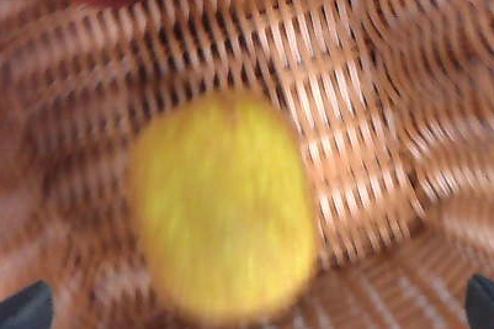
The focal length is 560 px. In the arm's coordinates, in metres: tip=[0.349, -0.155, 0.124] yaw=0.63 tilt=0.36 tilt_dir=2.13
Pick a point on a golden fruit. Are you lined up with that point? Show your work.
Golden fruit: at (222, 207)
Going straight down, the gripper lands at: (261, 258)
Gap right in the picture: about -0.012 m
Gap up in the picture: about 0.015 m
Picture right, in the arm's axes = (cos(yaw), sin(yaw)) = (cos(0.63), sin(0.63)) = (0.808, 0.589)
Picture up, in the arm's axes = (-sin(yaw), cos(yaw)) = (-0.589, 0.808)
Move = gap right * picture right + gap up * picture up = -0.012 * (0.808, 0.589) + 0.015 * (-0.589, 0.808) = (-0.019, 0.005) m
Goal = tip + move = (0.349, -0.155) + (-0.019, 0.005) = (0.330, -0.150) m
Length of the move = sqrt((-0.019)^2 + 0.005^2) = 0.01965 m
Lined up (within 0.02 m)? 0.01965 < 0.02, so yes
